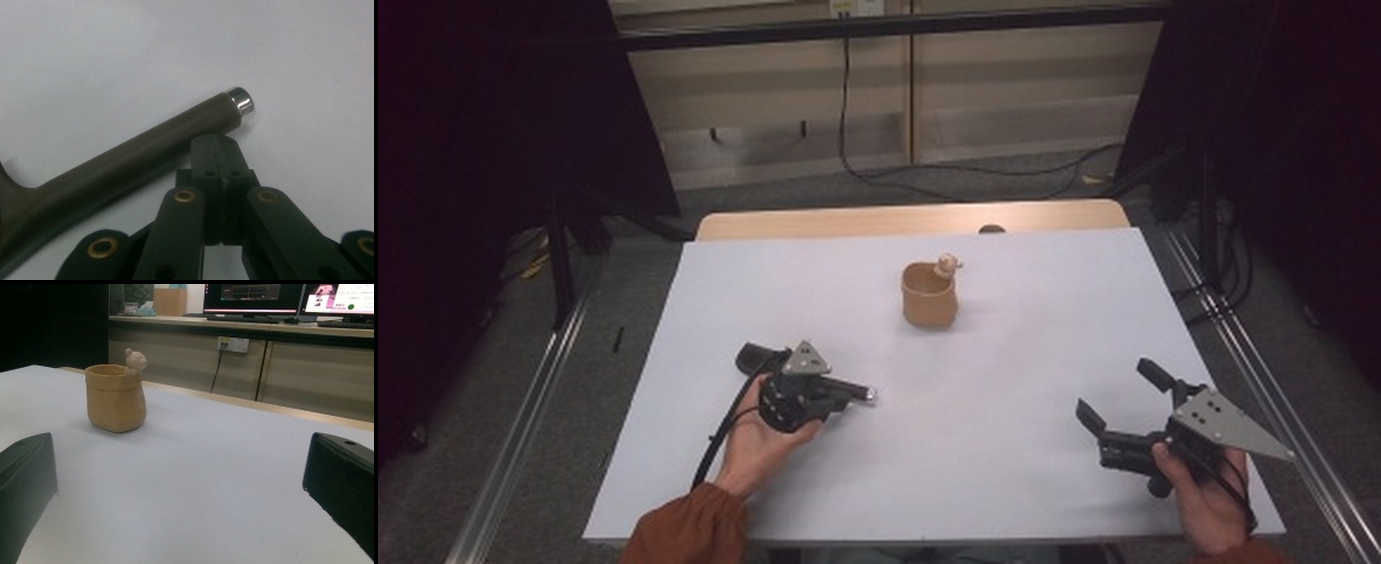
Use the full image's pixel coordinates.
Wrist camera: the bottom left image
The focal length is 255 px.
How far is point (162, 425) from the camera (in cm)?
36.9
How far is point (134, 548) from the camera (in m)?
0.183
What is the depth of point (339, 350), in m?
1.222
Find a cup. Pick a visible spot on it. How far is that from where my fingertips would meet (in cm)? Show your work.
Where the fingertips would meet: pixel (176, 438), depth ≈ 11.2 cm
Cup: pixel (116, 397), depth ≈ 32.3 cm
Forward = object depth - fingertip depth = 32.3 - 11.2 = 21.1 cm
Right of the fingertips ≈ -6.0 cm
Down from the fingertips ≈ -3.9 cm
Straight-line distance = √(forward² + right² + down²) = √(21.1² + (-6.0)² + (-3.9)²) = 22.3 cm
